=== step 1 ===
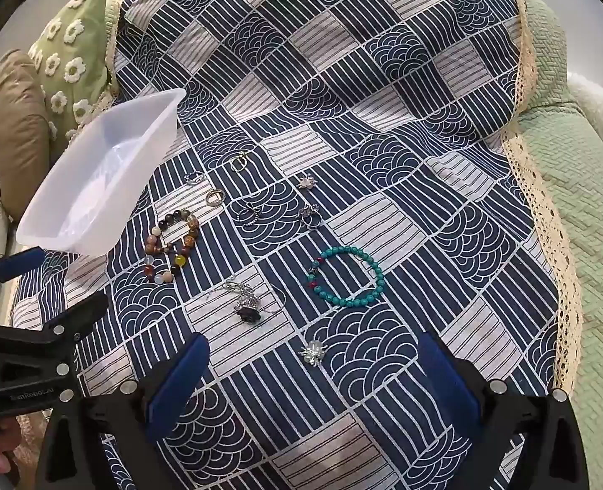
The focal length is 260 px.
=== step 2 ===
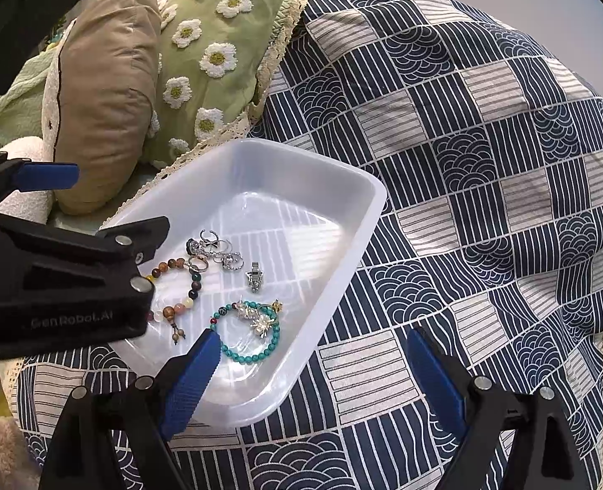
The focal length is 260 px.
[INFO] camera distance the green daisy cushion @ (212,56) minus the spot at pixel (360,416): 64 mm
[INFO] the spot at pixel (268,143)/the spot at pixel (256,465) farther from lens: The spot at pixel (268,143)
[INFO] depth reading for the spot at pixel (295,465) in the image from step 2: 138 mm
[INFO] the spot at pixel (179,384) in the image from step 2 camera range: 71 mm
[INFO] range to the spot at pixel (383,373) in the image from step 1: 171 mm
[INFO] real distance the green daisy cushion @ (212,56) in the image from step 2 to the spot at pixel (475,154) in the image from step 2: 335 mm
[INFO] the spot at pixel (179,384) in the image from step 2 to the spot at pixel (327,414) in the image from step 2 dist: 143 mm
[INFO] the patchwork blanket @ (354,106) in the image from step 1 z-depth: 338 mm
